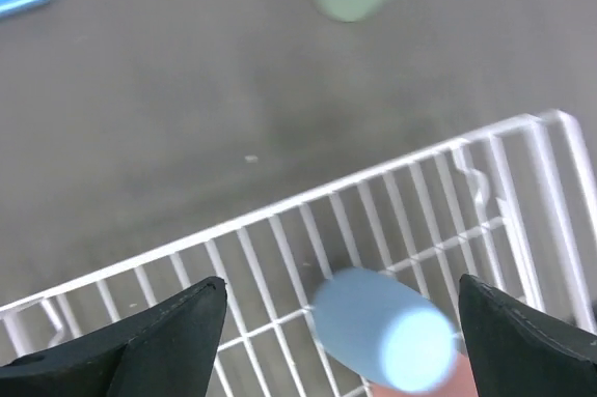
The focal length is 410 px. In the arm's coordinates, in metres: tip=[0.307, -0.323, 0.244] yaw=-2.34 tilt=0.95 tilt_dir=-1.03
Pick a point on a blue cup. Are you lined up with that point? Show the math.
Blue cup: pixel (377, 325)
Going straight down, the gripper lands at: (259, 265)
Gap right in the image ≈ 0.052 m
Gap up in the image ≈ -0.033 m
Image right, in the arm's axes = (cos(yaw), sin(yaw)) = (cos(-2.34), sin(-2.34)) = (-0.696, -0.718)
Image up, in the arm's axes = (-sin(yaw), cos(yaw)) = (0.718, -0.696)
Move = gap right × image right + gap up × image up = 0.052 × (-0.696, -0.718) + (-0.033) × (0.718, -0.696) = (-0.060, -0.014) m
Target = tip + move = (0.307, -0.323) + (-0.060, -0.014) = (0.247, -0.337) m
Distance to move = √((-0.060)² + (-0.014)²) = 0.062 m
Lined up (within 0.02 m)? 0.062 ≥ 0.02, so no
